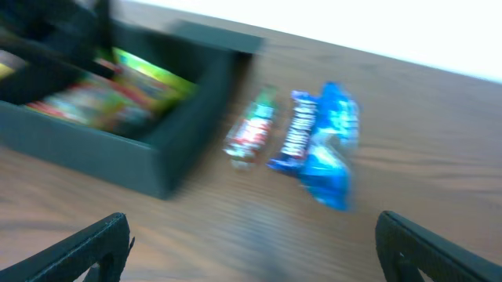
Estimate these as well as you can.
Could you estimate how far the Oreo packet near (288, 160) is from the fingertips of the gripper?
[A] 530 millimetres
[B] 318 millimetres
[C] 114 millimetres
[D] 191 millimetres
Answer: D
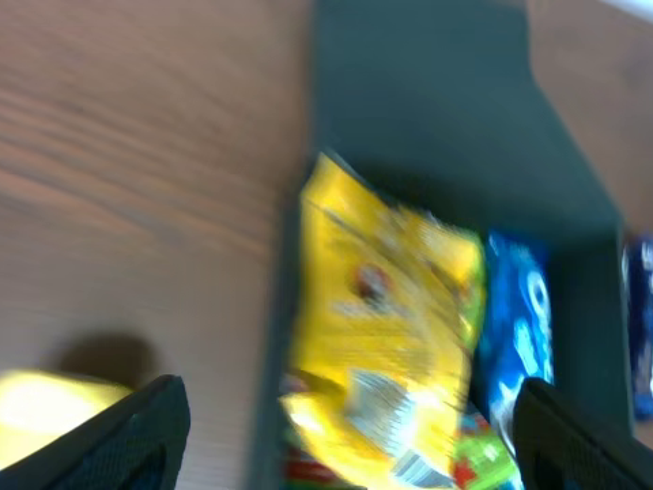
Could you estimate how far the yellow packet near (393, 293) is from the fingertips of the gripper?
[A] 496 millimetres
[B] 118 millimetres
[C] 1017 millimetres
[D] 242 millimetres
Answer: B
